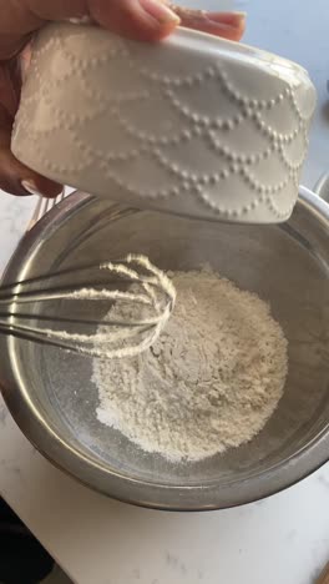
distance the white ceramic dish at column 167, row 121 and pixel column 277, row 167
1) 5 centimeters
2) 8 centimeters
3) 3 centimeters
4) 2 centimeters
1) 5 centimeters
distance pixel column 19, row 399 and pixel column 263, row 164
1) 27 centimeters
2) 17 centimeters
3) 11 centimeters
2) 17 centimeters
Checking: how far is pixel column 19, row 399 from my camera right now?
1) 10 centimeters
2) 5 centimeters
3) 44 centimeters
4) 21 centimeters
3) 44 centimeters
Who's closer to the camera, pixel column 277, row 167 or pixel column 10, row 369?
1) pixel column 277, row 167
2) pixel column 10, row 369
1) pixel column 277, row 167
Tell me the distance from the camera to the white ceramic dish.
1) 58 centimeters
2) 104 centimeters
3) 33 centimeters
3) 33 centimeters
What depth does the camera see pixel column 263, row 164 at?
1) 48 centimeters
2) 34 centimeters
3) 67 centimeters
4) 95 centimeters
2) 34 centimeters
